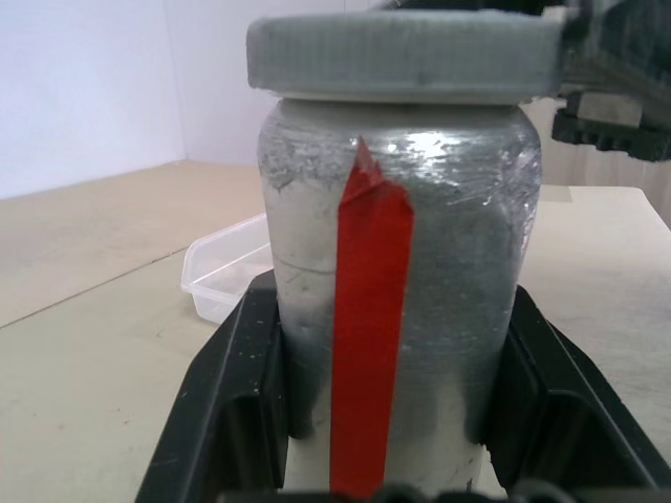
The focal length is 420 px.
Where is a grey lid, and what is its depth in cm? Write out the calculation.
Location: (409, 57)
Endpoints: (247, 57), (558, 57)
Apparent size = 558 − 247 = 311 px
Real size ≈ 4.2 cm
Depth = focal length × real size ÷ apparent size = 420 × 4.2 ÷ 311 = 5.7 cm
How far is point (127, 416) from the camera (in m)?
0.175
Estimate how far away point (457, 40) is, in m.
0.053
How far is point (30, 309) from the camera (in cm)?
26.3
